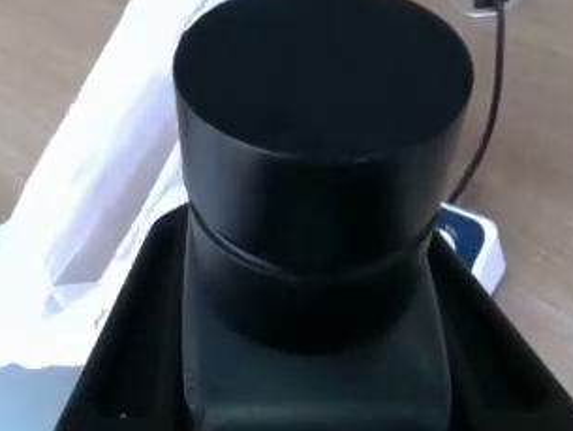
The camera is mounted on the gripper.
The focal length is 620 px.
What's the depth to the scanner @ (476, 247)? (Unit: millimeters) 354 mm, roughly.
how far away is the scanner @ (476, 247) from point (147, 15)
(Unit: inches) Roughly 11.6 in.
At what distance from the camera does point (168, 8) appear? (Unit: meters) 0.469 m or so.
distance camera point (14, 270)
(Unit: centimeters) Around 38.7 cm.
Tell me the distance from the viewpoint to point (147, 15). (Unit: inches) Its depth is about 18.5 in.
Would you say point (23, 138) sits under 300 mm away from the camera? no
